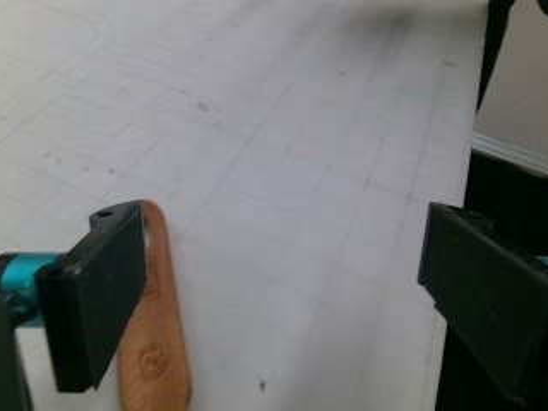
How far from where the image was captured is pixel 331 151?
22.4cm

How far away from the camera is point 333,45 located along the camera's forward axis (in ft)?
0.982

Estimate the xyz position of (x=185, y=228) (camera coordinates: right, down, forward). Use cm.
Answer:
(-4.3, 1.1, 17.9)

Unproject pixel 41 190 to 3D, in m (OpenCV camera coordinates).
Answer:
(-0.120, -0.008, 0.183)

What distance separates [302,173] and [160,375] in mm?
125

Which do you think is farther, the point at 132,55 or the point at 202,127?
the point at 132,55

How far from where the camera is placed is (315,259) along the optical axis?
0.177m

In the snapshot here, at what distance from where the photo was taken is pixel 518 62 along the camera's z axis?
1.217 m

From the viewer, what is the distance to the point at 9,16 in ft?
0.925

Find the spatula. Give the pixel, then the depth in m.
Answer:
(153,334), 0.140 m

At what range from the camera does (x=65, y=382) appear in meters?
0.068

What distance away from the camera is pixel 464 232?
0.089 metres

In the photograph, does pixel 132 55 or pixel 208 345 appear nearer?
pixel 208 345

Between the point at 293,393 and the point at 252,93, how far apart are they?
185mm

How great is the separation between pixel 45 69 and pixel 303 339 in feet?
0.801

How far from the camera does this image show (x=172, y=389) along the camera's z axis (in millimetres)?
129

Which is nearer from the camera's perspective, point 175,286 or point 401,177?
point 175,286

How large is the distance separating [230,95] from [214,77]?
0.022m
